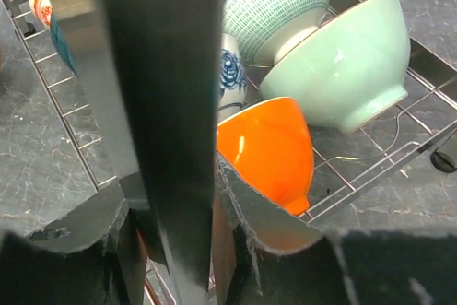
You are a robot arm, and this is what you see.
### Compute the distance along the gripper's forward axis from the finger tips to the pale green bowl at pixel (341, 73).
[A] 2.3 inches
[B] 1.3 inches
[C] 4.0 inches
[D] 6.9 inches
[C]

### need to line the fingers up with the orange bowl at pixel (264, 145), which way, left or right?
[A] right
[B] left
[A]

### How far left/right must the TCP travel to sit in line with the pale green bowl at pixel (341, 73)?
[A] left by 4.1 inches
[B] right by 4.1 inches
[B]

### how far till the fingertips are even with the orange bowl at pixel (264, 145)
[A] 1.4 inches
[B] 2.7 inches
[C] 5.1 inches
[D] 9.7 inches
[A]

